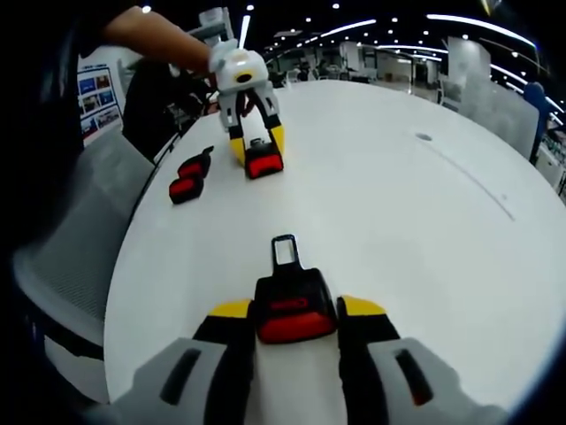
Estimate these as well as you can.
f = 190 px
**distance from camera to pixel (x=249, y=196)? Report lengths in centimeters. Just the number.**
23.0

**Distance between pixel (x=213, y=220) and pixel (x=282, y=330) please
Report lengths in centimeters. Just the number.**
15.5

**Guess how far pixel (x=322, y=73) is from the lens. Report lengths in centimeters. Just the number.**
431.3

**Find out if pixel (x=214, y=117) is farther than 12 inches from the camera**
Yes.

